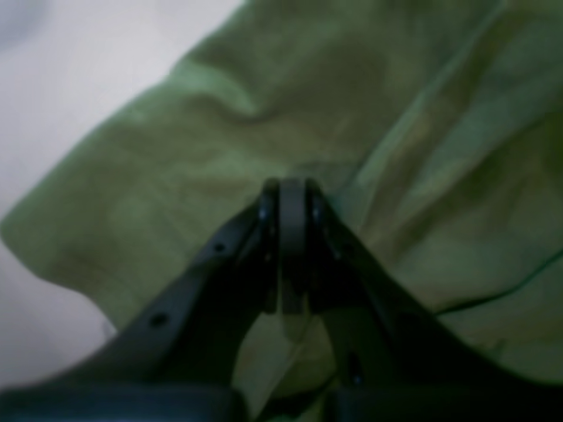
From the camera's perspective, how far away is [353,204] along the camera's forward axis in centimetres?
11.8

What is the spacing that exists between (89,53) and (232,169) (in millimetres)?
64

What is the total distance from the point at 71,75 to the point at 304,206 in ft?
0.321

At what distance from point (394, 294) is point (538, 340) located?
9.9 centimetres

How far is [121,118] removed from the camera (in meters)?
0.118

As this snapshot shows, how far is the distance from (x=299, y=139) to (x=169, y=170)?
5.0 cm

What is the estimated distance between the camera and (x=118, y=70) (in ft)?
0.376

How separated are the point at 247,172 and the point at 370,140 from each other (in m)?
0.047

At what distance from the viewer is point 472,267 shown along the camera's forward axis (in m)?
0.120

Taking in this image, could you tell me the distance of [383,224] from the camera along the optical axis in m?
0.118

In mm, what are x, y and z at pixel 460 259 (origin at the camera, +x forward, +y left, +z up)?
(121, -69, -19)

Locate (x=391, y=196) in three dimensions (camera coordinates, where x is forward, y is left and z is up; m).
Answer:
(0.116, -0.040, 0.005)

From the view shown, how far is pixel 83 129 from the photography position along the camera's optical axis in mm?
122

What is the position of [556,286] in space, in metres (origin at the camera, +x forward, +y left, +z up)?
(0.117, -0.105, -0.029)

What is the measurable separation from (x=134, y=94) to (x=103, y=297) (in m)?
0.085

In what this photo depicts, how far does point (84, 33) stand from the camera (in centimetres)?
11.2

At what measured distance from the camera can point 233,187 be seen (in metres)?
0.124

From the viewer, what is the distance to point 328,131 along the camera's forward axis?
0.117 meters
